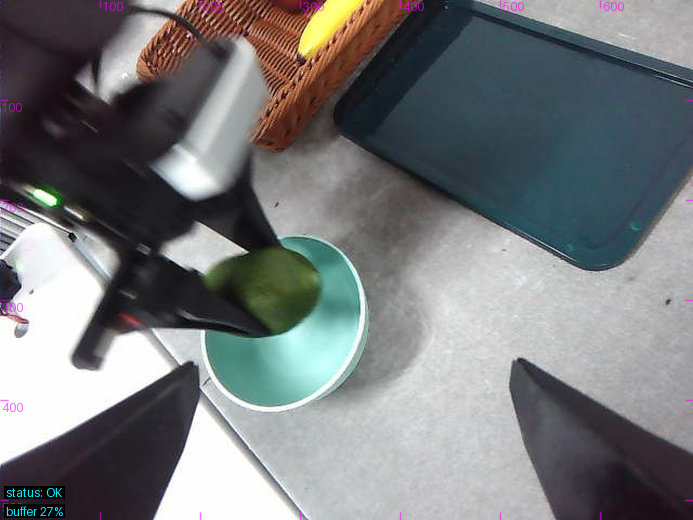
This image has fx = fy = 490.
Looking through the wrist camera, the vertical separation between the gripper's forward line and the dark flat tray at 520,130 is 2.8 cm up.
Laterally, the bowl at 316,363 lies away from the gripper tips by 2.9 cm to the left.
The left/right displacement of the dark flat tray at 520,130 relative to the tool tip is 12.6 cm to the right.
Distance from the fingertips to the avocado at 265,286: 15.5 cm.
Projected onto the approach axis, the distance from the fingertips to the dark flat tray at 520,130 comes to 28.0 cm.
